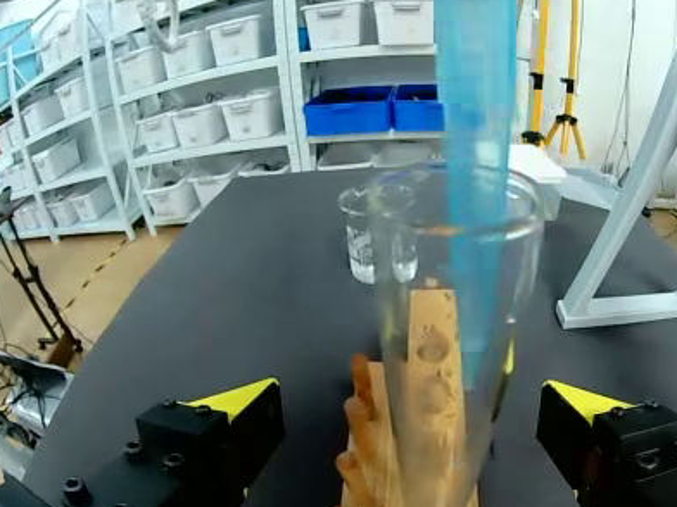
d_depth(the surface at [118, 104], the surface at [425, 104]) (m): 0.31
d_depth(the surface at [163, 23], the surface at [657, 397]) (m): 1.65
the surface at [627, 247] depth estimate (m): 0.34
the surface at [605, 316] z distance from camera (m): 0.25
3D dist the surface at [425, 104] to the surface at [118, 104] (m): 1.82
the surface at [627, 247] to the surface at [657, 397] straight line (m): 0.23
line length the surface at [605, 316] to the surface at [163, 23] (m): 2.63
